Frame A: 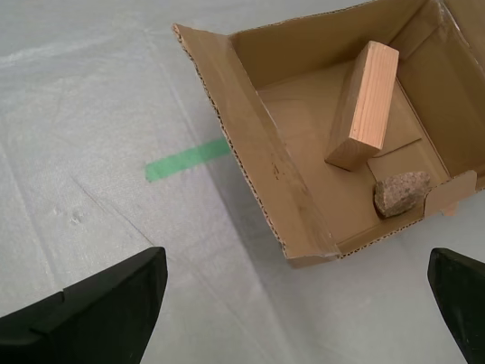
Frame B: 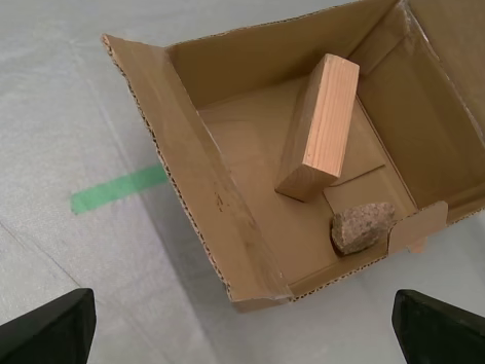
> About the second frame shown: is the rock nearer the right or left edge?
right
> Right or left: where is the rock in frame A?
right
